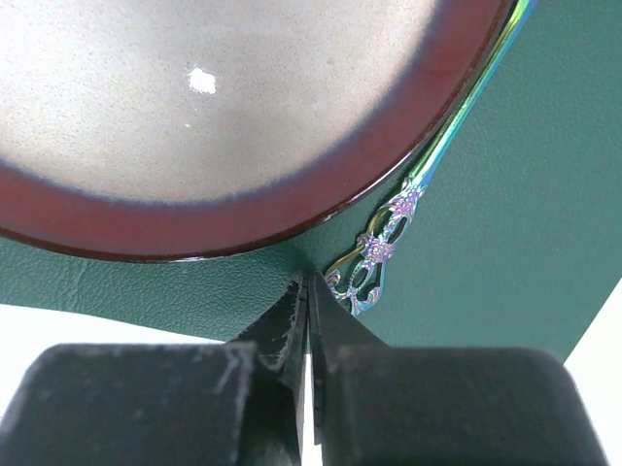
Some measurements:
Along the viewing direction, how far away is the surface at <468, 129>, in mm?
137 millimetres, roughly.
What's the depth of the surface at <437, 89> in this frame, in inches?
Approximately 4.4 inches.
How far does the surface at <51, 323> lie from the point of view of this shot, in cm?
Approximately 14.5 centimetres.
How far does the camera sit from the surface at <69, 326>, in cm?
14.7 centimetres or so.
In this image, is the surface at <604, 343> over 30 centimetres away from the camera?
No
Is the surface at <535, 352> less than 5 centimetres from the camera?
Yes
